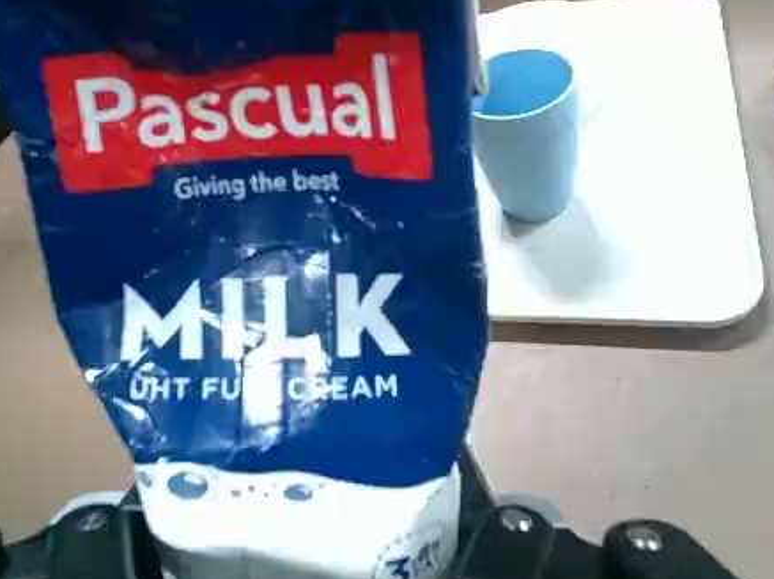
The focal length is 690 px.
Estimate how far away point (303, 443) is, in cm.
10.0
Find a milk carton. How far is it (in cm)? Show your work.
Pixel: (263, 192)
Endpoints: (36, 228), (476, 193)
Apparent size = √((476 - 36)² + (228 - 193)²) = 441 px
Real size ≈ 6.5 cm
Distance = focal length · real size / apparent size = 690 · 6.5 / 441 = 10.2 cm
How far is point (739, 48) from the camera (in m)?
0.56
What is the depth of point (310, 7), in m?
0.09
